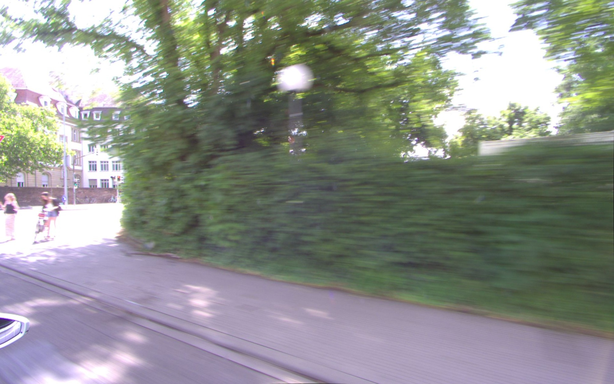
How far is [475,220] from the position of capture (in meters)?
4.02

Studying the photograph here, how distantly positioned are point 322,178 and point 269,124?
3.57 metres

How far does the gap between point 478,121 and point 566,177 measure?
616cm

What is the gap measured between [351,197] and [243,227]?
2.37 metres

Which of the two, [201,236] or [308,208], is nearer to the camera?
[308,208]

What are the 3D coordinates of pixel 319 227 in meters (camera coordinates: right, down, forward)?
(0.22, 0.52, 5.76)

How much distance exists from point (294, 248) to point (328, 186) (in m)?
1.26

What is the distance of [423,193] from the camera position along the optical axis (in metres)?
4.32

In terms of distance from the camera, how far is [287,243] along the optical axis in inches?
216

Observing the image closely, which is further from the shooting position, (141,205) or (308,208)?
(141,205)

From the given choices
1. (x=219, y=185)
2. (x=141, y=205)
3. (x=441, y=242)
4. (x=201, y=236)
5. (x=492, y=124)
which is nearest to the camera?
(x=441, y=242)

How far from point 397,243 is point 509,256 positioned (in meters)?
1.38

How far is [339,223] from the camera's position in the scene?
5.01 m

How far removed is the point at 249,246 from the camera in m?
6.12

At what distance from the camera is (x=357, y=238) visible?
16.2 ft

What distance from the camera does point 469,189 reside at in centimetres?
406

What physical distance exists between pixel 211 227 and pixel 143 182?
3.36m

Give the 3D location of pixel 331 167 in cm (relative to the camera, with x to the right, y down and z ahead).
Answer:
(38, -45, 492)

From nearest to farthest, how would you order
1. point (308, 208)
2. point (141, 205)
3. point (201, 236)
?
point (308, 208)
point (201, 236)
point (141, 205)

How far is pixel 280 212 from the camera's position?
561 centimetres

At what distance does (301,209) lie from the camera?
17.3 ft

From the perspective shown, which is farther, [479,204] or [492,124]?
[492,124]

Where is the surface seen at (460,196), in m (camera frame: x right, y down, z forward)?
(2.05, -0.01, 4.21)
